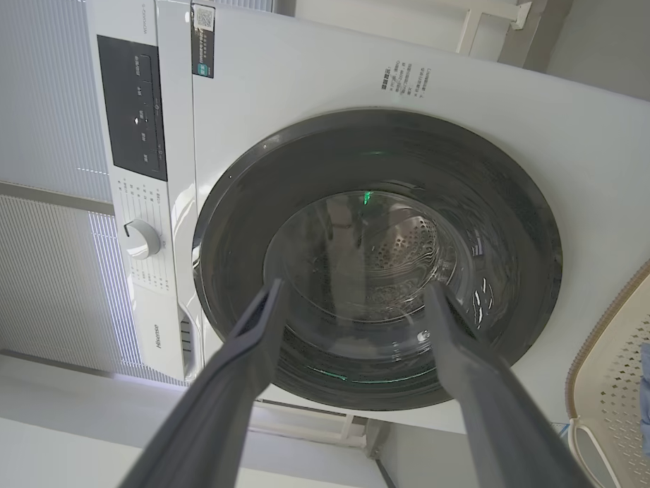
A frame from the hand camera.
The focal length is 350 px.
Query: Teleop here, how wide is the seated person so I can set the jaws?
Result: No seated person in view, so I can't say.
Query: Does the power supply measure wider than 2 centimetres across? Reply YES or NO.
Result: I can't answer that: there isn't a power supply in the photo.
Query: Locate the control dial with one point.
Result: x=139, y=239
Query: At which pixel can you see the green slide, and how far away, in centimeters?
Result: I don't see a green slide.
